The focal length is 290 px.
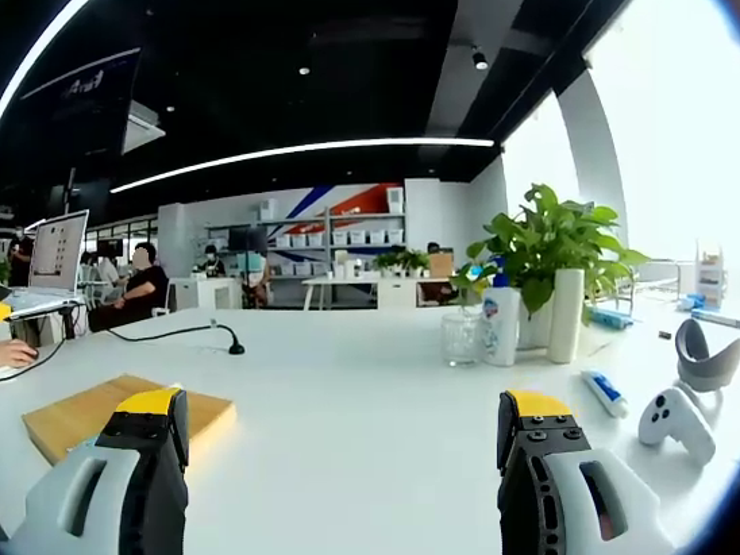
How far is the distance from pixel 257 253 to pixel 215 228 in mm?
1849

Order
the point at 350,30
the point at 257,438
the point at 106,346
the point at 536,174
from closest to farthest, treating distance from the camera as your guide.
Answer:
the point at 257,438 < the point at 106,346 < the point at 350,30 < the point at 536,174

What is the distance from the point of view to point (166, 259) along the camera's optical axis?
465.3 centimetres

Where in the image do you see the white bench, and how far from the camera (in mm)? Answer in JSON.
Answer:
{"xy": [362, 415], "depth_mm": 331}

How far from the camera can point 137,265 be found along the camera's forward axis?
1.978 metres

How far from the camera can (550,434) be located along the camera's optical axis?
0.069 m

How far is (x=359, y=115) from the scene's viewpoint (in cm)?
346.8

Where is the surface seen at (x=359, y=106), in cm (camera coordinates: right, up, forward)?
(-9.1, 222.5, 323.9)

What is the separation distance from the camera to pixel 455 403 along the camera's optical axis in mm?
350

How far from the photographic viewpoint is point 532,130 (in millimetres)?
2750

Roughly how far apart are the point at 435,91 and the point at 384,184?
2843 mm

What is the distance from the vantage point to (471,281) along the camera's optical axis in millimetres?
702

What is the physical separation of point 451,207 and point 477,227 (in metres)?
0.621

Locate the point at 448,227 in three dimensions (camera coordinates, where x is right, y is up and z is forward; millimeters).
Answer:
(1487, 921, 5158)

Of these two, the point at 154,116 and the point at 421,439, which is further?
the point at 154,116

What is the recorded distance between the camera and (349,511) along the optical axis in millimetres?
167

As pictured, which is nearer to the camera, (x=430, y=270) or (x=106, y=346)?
(x=106, y=346)

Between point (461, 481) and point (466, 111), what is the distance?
3803mm
